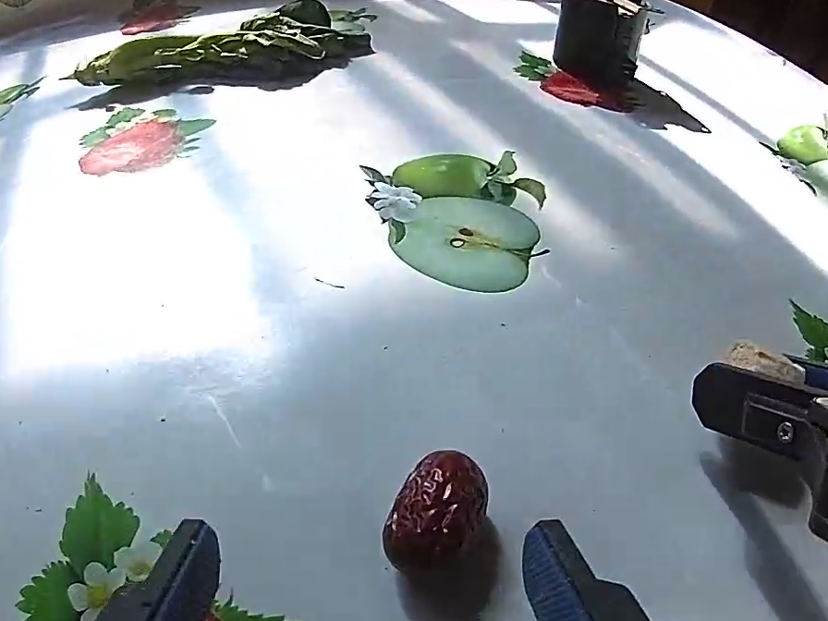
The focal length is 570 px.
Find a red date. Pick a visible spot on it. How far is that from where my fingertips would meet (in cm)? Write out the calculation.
Where the fingertips would meet: pixel (371, 527), depth ≈ 13.1 cm
Red date: pixel (438, 513), depth ≈ 12.4 cm
Ahead = object depth - fingertip depth = 12.4 - 13.1 = -0.7 cm
Right of the fingertips ≈ 1.5 cm
Down from the fingertips ≈ -0.5 cm
Distance = √(ahead² + right² + down²) = √((-0.7)² + 1.5² + (-0.5)²) = 1.7 cm
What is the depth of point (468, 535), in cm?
12.9
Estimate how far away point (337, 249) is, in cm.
20.2
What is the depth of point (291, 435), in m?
0.156
